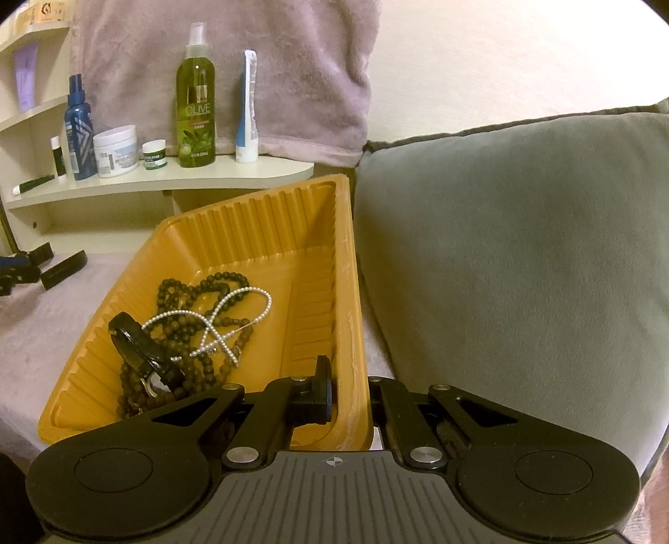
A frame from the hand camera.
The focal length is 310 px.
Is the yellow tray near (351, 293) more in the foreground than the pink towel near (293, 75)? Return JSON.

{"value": true}

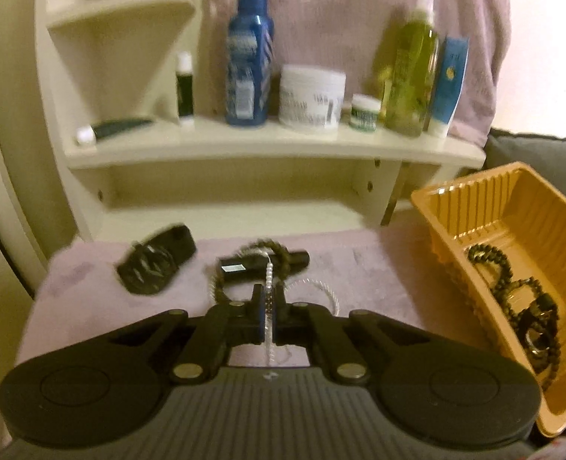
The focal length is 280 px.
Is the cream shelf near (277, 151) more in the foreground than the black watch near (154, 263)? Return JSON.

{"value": false}

